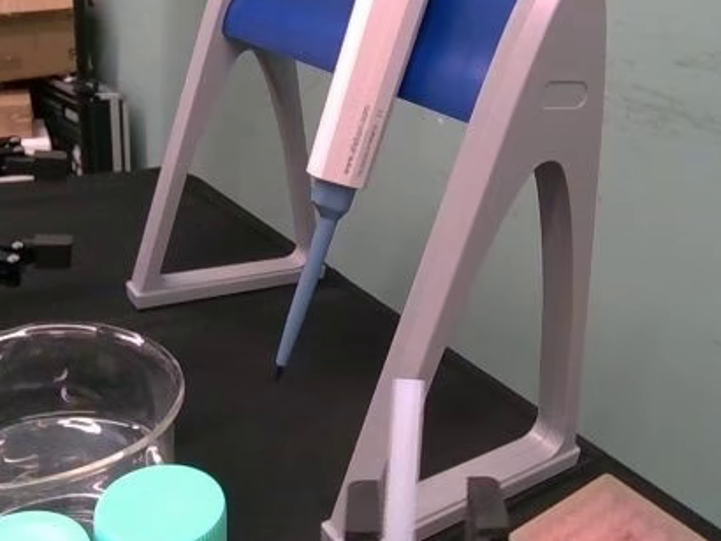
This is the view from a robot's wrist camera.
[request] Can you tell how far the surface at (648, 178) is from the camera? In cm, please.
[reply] 66.3 cm
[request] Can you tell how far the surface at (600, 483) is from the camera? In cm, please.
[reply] 31.5 cm
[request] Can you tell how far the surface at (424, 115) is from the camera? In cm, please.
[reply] 88.2 cm
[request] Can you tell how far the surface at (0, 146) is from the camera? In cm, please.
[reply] 41.7 cm
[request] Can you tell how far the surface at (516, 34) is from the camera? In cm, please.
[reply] 26.4 cm
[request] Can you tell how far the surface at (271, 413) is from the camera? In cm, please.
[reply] 42.4 cm
